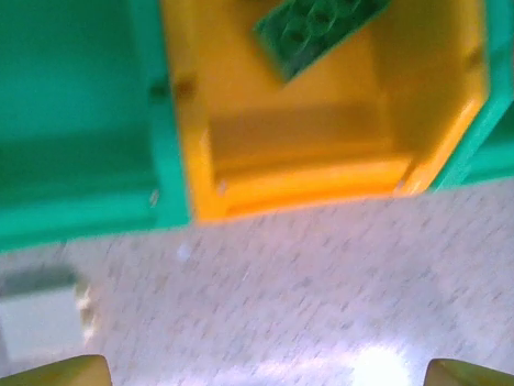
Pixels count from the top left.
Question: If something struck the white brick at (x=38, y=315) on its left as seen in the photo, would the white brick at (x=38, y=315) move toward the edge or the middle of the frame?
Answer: the middle

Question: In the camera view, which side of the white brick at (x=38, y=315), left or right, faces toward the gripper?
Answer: right

